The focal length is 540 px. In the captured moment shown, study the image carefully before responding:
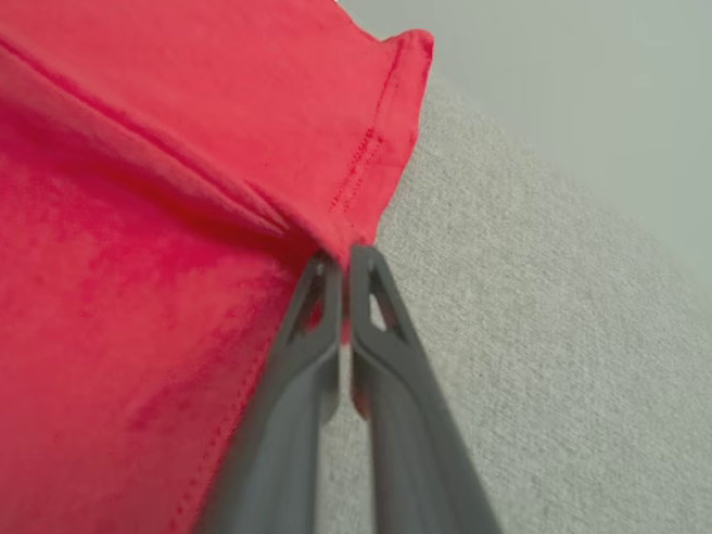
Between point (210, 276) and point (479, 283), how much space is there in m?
0.106

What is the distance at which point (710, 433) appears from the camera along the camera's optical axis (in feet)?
0.791

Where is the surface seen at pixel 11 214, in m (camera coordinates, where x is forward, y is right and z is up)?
(0.108, -0.072, 0.011)

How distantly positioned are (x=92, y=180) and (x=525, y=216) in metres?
0.185

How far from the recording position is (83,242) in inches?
4.49

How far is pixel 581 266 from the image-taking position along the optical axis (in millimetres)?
249

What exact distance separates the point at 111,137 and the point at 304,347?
0.244 feet

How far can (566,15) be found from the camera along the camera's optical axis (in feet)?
1.746

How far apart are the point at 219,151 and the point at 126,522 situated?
9.2cm

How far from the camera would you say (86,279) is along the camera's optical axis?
0.111 m

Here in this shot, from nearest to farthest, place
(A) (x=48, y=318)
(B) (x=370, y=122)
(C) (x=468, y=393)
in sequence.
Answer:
(A) (x=48, y=318), (C) (x=468, y=393), (B) (x=370, y=122)

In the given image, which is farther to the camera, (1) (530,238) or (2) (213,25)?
(1) (530,238)

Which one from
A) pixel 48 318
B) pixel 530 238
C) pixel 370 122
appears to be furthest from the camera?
pixel 530 238

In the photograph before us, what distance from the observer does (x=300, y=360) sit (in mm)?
78

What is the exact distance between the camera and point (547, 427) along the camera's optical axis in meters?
0.179

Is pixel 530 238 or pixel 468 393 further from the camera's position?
pixel 530 238

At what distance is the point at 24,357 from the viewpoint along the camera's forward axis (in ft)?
0.322

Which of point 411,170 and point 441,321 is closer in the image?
point 441,321

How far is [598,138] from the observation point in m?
0.624

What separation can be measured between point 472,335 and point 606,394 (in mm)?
66

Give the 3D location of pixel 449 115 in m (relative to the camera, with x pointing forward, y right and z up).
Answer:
(0.254, 0.045, 0.072)

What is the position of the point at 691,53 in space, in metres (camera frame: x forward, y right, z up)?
(0.534, 0.338, 0.214)

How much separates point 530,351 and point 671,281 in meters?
0.161
